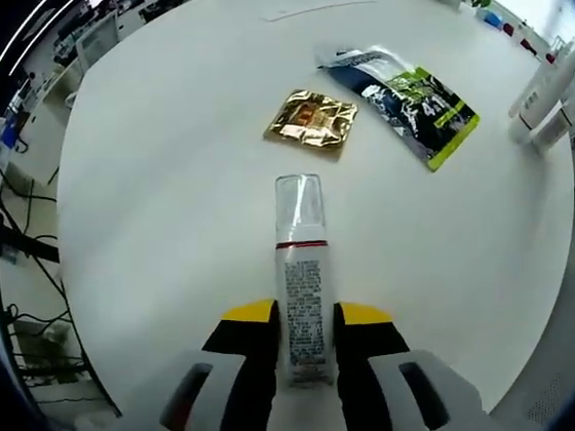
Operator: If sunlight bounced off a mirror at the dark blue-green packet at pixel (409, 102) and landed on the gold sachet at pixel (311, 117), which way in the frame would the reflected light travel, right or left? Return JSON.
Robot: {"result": "left"}
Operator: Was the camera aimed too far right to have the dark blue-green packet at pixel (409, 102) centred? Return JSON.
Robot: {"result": "no"}
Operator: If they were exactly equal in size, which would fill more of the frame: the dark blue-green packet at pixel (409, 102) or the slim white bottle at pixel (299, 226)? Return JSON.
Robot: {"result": "the slim white bottle"}
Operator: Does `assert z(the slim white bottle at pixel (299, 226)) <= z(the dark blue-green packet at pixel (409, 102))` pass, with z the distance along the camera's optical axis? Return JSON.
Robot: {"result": "yes"}
